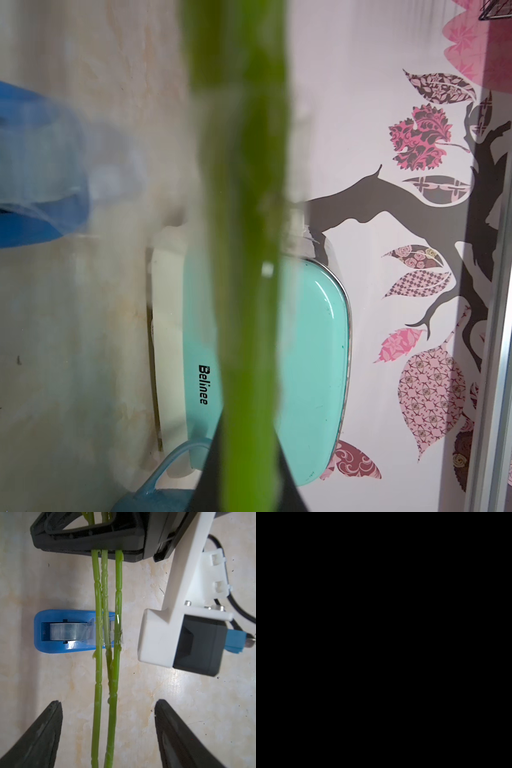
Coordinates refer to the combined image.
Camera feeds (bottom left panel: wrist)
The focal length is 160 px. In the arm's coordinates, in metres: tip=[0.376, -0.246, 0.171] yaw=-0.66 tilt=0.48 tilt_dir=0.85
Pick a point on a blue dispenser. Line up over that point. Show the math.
Blue dispenser: at (50, 632)
Spot straight below the gripper: (103, 655)
Offset right in the image ≈ -0.069 m
Offset up in the image ≈ 0.038 m
Image right, in the arm's axes = (cos(yaw), sin(yaw)) = (cos(-0.66), sin(-0.66)) = (0.790, -0.613)
Image up, in the arm's axes = (-sin(yaw), cos(yaw)) = (0.613, 0.790)
Move = offset right * image right + offset up * image up = -0.069 * (0.790, -0.613) + 0.038 * (0.613, 0.790) = (-0.031, 0.072) m
Target = tip + move = (0.376, -0.246) + (-0.031, 0.072) = (0.345, -0.174) m
Distance to move = sqrt((-0.031)^2 + 0.072^2) = 0.078 m
Already lined up (within 0.02 m)? 0.078 >= 0.02, so no
